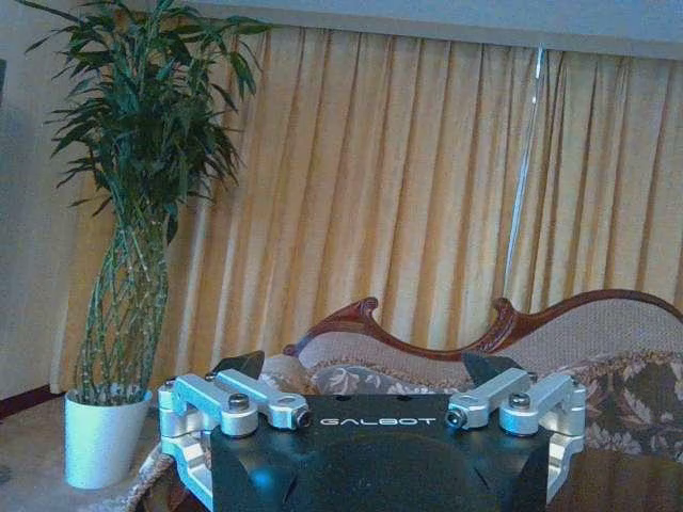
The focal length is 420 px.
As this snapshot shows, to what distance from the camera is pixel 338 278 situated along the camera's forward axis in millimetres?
2352

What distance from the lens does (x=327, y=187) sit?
7.794ft

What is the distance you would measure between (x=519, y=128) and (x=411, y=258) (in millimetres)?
925

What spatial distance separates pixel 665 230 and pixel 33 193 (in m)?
3.338

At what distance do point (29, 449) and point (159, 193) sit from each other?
1308 mm

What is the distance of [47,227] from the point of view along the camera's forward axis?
2.274m

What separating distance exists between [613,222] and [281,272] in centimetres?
184.2

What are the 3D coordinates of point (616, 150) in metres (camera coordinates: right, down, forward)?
(1.487, -0.604, 2.277)

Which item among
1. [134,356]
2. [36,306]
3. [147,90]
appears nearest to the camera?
[147,90]

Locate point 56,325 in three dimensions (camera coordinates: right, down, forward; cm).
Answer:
(-167.8, 37.6, 242.4)

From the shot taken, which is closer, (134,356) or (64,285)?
(134,356)

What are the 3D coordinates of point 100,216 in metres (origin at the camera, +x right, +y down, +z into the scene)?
(-1.405, -0.263, 2.409)

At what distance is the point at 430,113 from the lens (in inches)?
91.90

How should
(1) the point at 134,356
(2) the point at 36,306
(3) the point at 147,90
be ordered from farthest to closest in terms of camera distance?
(2) the point at 36,306 → (1) the point at 134,356 → (3) the point at 147,90

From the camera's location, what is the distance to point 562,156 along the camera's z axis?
2289 millimetres

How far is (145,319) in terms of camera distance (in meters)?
1.884

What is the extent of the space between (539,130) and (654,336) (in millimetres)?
1209

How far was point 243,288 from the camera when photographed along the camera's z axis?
2398mm

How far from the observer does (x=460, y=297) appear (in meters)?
2.296

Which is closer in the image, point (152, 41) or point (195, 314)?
point (152, 41)

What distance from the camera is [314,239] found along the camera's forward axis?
2.374 m

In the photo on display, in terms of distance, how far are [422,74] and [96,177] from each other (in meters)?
1.744

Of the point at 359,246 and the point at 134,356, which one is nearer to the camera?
the point at 134,356
